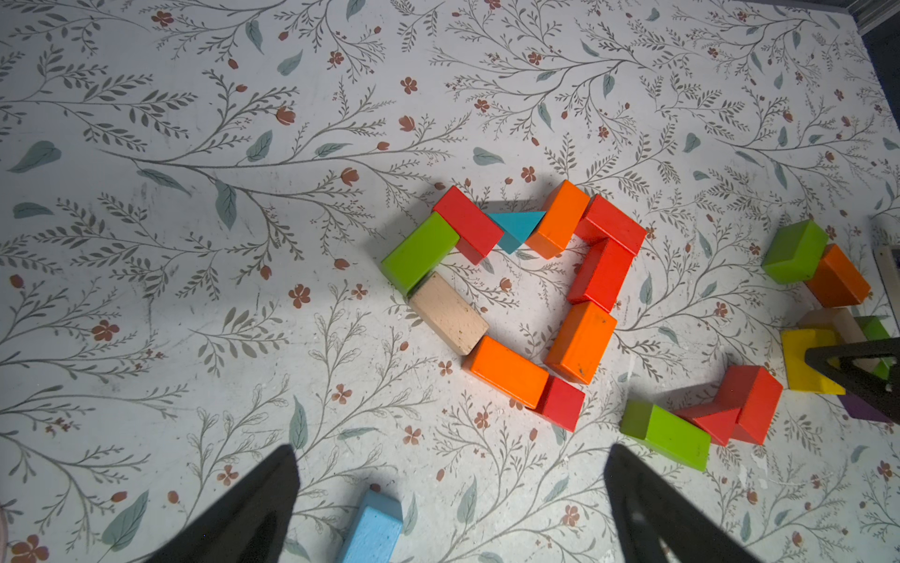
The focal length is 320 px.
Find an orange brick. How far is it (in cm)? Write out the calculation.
Pixel: (588, 325)
Edge pixels: (565, 377), (599, 307)
Apparent size = √((599 - 565)² + (377 - 307)²) = 78 px
Physical size ≈ 6.3 cm
Depth = focal length × physical size / apparent size = 320 × 6.3 / 78 = 25.8 cm
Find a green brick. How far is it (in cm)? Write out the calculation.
Pixel: (651, 425)
Edge pixels: (658, 452), (676, 415)
Apparent size = √((676 - 658)² + (452 - 415)²) = 41 px
Physical size ≈ 3.3 cm
Depth = focal length × physical size / apparent size = 320 × 3.3 / 41 = 25.8 cm
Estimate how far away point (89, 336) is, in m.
0.217
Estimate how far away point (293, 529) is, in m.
0.220
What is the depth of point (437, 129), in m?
0.304
